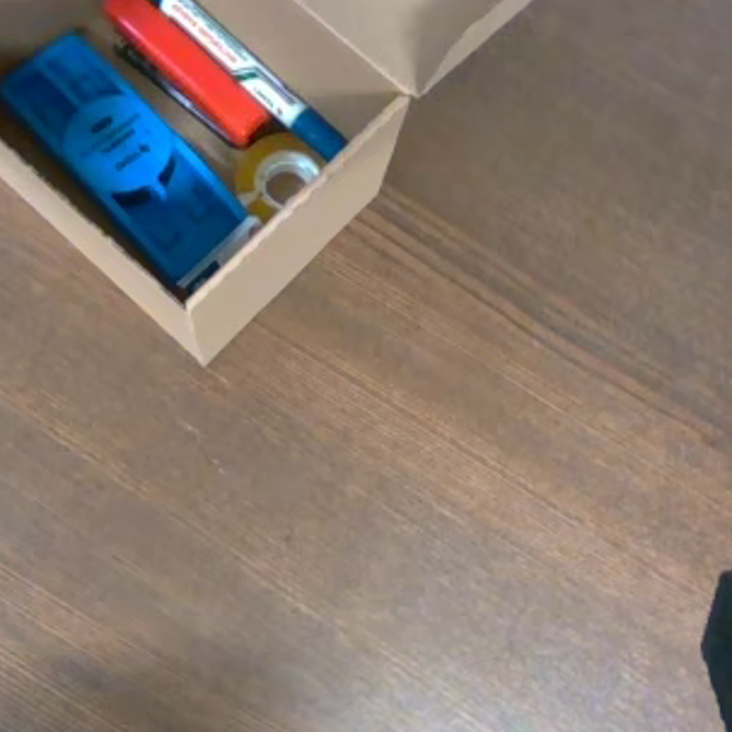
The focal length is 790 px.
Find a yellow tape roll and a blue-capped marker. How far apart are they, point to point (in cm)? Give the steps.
Yellow tape roll: at (281, 158), depth ≈ 41.5 cm
Blue-capped marker: at (254, 76), depth ≈ 39.9 cm
Gap in the image plane ≈ 4.1 cm
Depth gap = 41.5 - 39.9 = 1.6 cm
Total distance = √(gap in the image plane² + depth gap²) = √(4.1² + 1.6²) = 4.4 cm
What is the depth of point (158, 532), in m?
0.373
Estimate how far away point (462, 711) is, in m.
0.365
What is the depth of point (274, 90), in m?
0.398
